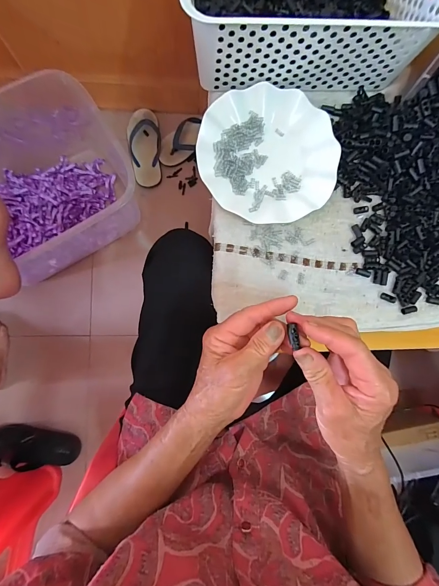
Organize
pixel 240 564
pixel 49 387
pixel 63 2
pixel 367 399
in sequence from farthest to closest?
1. pixel 49 387
2. pixel 63 2
3. pixel 240 564
4. pixel 367 399

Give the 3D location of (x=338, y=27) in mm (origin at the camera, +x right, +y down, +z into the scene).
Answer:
(128, -285, 317)

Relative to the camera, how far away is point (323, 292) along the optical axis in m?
0.396

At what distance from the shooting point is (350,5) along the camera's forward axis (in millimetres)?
392

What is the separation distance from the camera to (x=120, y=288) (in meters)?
0.869

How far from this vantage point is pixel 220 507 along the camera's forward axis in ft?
1.028

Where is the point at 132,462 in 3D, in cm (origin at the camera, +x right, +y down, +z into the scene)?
(-9.1, 17.7, 30.7)

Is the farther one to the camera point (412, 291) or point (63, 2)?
point (63, 2)

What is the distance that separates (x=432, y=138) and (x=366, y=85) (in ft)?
0.382

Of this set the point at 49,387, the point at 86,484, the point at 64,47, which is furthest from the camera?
the point at 49,387

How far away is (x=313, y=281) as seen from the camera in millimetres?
397

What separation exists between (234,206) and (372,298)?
0.734 feet

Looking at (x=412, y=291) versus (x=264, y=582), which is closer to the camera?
(x=264, y=582)

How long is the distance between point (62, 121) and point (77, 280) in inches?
18.54

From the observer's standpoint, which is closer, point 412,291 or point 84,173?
point 412,291

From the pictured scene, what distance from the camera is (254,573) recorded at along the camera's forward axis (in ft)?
0.863

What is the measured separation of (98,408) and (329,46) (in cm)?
92.7

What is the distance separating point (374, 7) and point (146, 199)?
0.645 m

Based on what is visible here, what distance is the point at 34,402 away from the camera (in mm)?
829

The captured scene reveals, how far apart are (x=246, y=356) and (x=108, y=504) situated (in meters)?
0.211

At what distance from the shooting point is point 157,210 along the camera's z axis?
2.884 ft

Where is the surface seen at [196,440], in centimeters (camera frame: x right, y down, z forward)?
(-2.3, 14.5, 28.9)

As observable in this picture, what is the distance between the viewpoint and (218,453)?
36.7 cm
